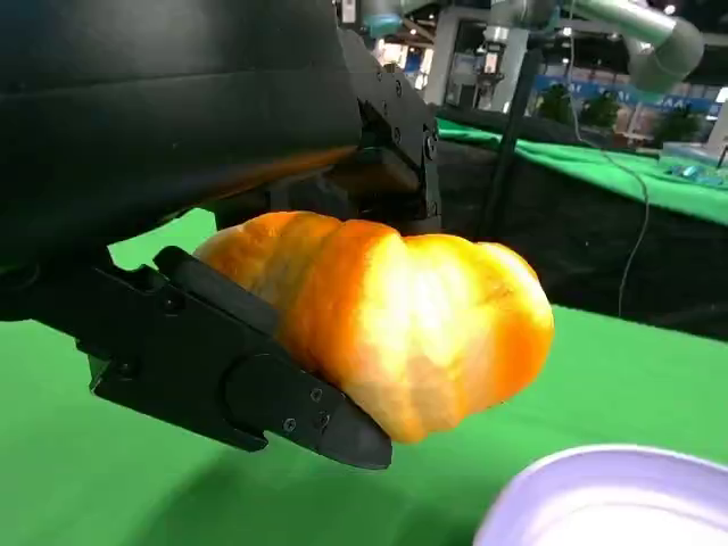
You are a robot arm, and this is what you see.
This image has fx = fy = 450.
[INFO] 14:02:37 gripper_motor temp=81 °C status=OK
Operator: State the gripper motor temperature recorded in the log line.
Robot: 81 °C
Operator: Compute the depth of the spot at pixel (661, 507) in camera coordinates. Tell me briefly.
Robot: About 7 inches from the camera.
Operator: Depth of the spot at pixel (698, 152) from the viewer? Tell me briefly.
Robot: Close to 50 inches.
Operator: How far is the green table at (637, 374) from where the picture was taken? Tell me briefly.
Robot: Looks like 12 inches.
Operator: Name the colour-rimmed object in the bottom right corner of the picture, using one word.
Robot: Dish
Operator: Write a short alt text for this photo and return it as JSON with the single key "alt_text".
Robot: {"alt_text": "A black robotic gripper holds a golden-brown croissant-like bread above a green surface, near a pale purple dish."}
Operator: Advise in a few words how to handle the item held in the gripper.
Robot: Grip gently to avoid crushing it.
